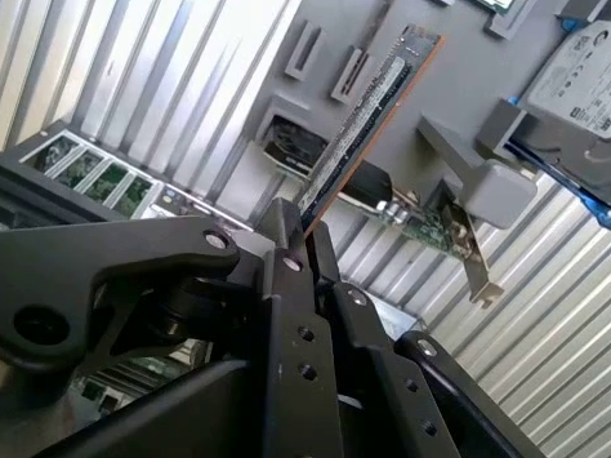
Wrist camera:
Input: Of point (290, 103) and point (572, 186), which has the smaller depth? Format: JSON
Output: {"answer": "point (572, 186)"}
Input: I'd like the distance from the camera to point (583, 444). Measure in inches. Format: JSON
Output: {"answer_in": 21.6}
Input: camera to the slats located at (13, 45) distance pls
Measure in inches. Format: JSON
Output: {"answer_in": 14.1}
